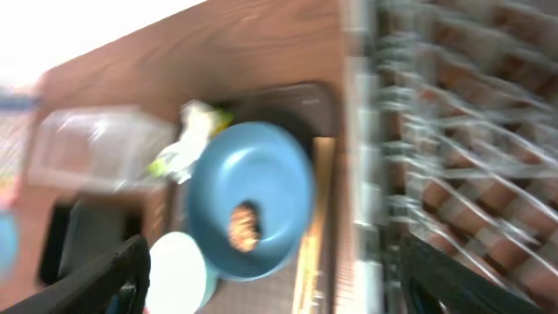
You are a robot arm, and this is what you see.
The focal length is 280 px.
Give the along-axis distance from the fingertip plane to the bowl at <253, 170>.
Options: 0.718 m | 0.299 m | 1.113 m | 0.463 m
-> 0.299 m
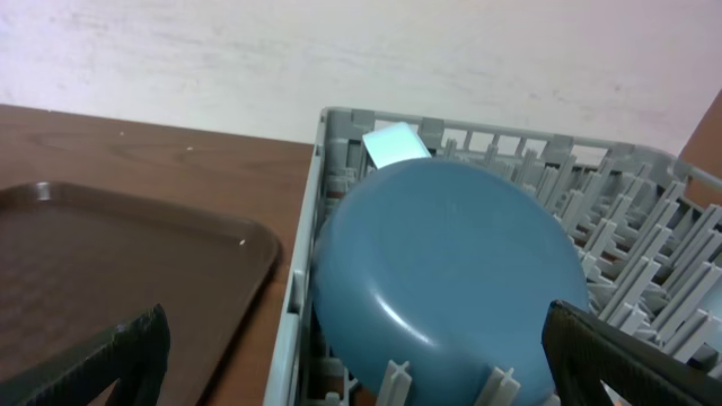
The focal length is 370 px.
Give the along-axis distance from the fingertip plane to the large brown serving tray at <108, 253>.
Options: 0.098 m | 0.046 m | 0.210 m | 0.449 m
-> 0.210 m
